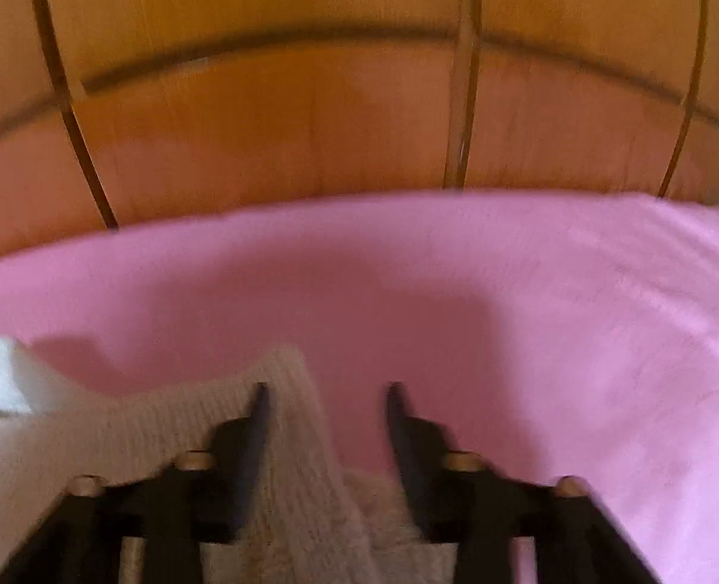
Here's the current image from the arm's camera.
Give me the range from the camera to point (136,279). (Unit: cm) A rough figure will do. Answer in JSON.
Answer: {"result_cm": 26}
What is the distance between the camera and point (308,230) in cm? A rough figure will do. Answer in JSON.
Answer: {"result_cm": 31}
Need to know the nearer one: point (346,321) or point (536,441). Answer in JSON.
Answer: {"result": "point (536,441)"}
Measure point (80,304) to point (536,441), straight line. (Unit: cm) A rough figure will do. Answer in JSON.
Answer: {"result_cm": 33}
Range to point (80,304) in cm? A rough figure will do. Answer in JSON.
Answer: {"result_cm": 24}
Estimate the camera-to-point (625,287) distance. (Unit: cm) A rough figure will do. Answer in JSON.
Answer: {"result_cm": 26}
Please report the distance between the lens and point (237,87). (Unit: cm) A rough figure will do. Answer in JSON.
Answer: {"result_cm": 28}
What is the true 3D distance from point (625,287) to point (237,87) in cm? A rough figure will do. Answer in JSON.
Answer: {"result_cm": 38}
